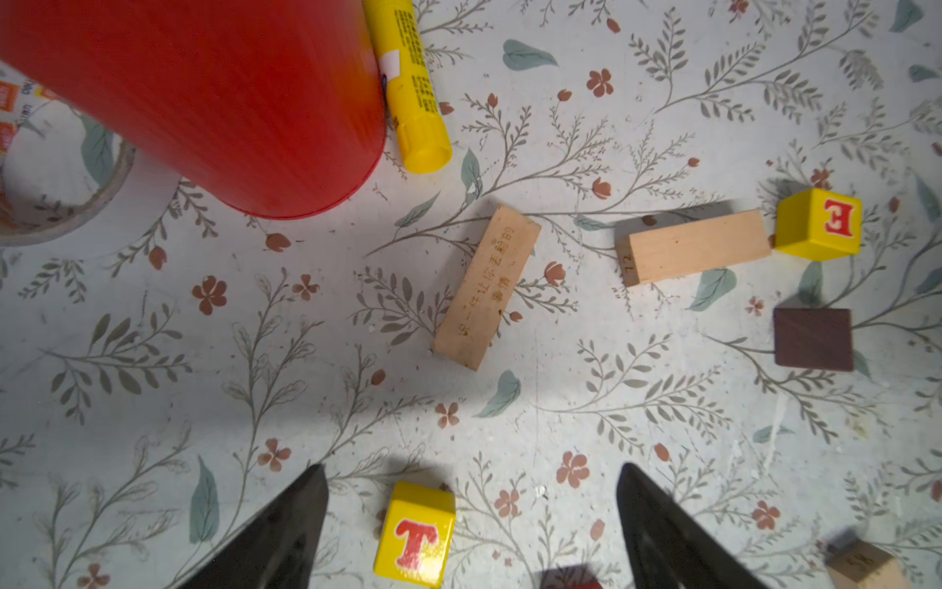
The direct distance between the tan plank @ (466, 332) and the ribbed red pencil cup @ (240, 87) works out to 11.5 cm.
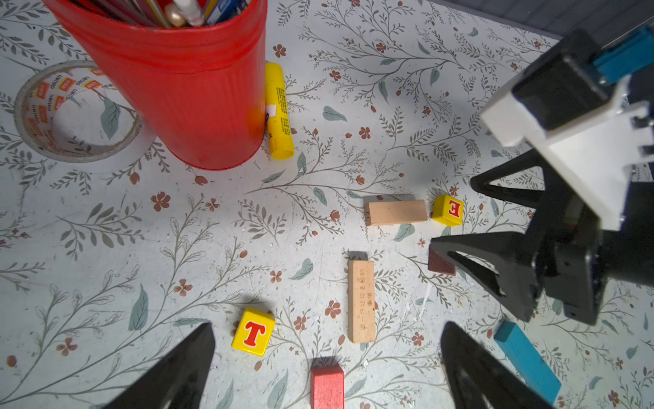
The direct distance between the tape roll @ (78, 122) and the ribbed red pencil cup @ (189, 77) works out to 18.6 cm.
